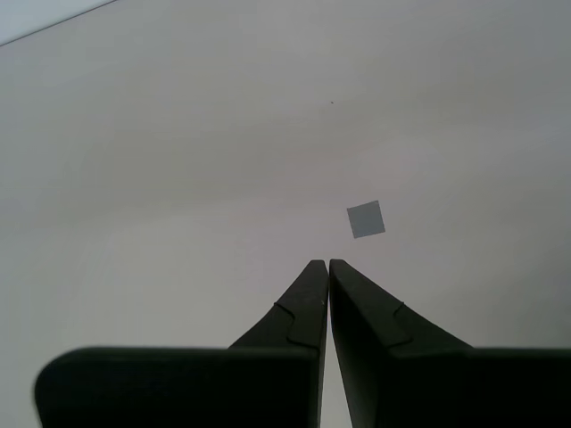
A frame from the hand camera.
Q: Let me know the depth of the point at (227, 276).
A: Maybe 26.8 centimeters.
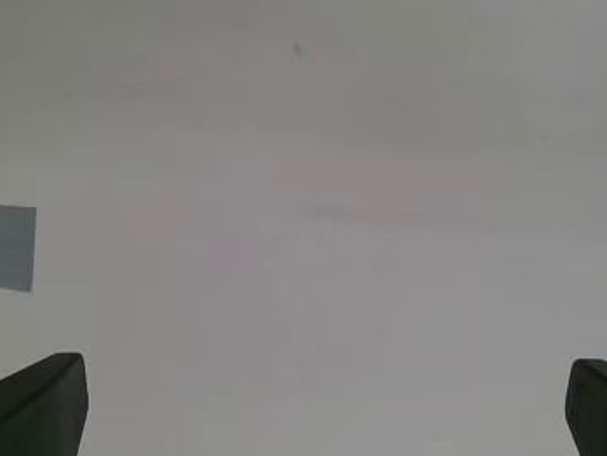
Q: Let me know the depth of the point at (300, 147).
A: Maybe 20.6 centimeters.
